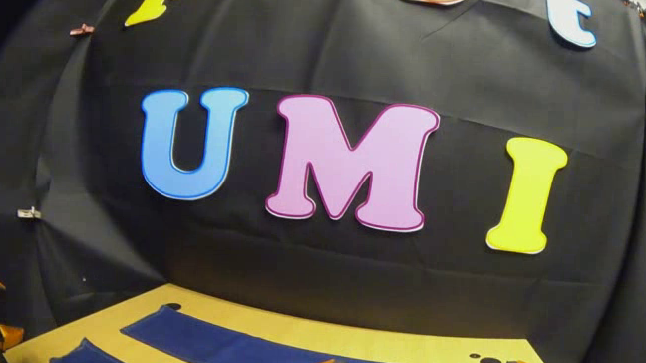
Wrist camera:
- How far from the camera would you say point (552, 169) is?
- About 59.0 centimeters
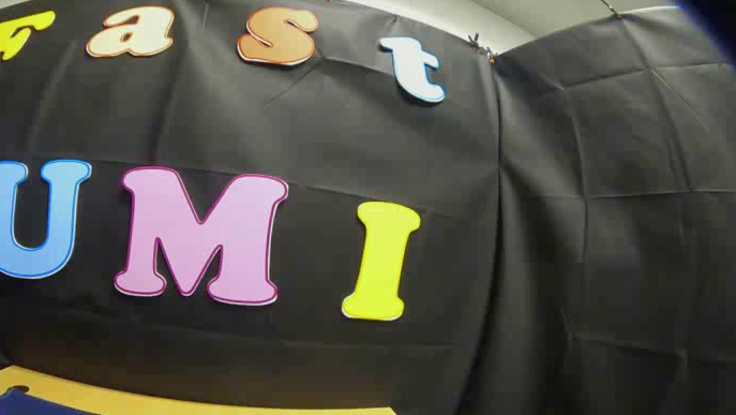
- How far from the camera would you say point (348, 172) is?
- About 77.9 centimeters
